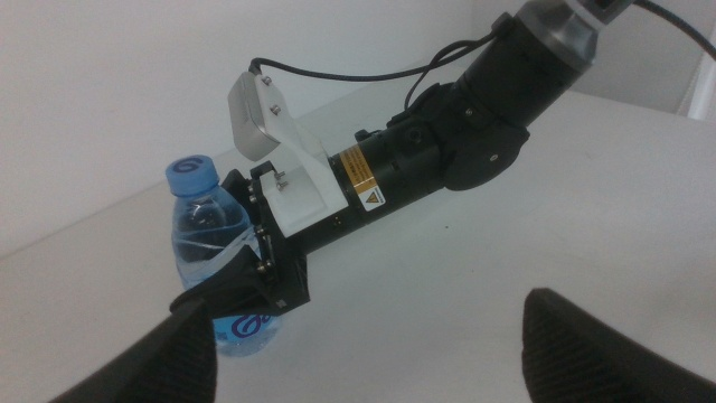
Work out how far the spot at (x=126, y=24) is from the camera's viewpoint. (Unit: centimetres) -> 55.2 centimetres
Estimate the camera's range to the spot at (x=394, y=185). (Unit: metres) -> 0.341 metres
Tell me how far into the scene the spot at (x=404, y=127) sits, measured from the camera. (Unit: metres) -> 0.343 metres
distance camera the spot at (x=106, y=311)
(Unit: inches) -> 18.7 inches
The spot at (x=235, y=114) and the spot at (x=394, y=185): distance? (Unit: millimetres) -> 112 millimetres
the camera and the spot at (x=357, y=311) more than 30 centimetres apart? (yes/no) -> yes
